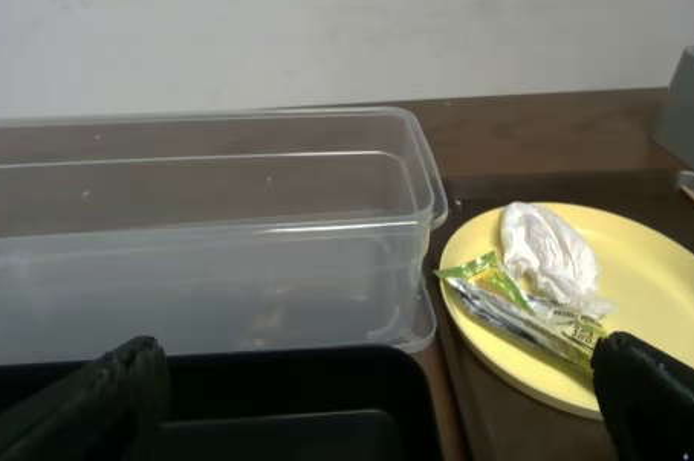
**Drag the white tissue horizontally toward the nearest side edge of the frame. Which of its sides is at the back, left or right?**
left

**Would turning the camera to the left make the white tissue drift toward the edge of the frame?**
yes

